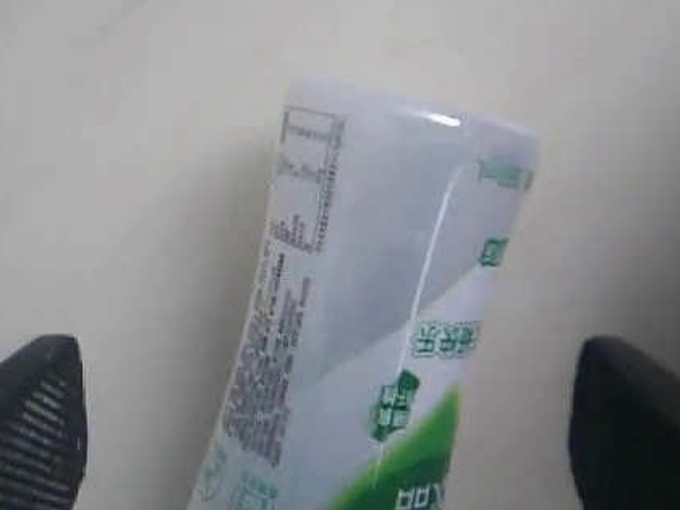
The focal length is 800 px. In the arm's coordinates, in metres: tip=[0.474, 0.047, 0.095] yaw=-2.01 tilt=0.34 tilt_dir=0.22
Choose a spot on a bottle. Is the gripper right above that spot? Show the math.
Bottle: at (361, 303)
Spot straight below the gripper: (380, 307)
Error right in the image: about -0.004 m
Error up in the image: about 0.001 m
Image right, in the arm's axes = (cos(yaw), sin(yaw)) = (cos(-2.01), sin(-2.01)) = (-0.425, -0.905)
Image up, in the arm's axes = (-sin(yaw), cos(yaw)) = (0.905, -0.425)
Move = error right * image right + error up * image up = -0.004 * (-0.425, -0.905) + 0.001 * (0.905, -0.425) = (0.003, 0.003) m
Goal = tip + move = (0.474, 0.047) + (0.003, 0.003) = (0.477, 0.050) m
Distance to move = sqrt(0.003^2 + 0.003^2) = 0.004 m
Lined up (within 0.02 m)? 0.004 < 0.02, so yes
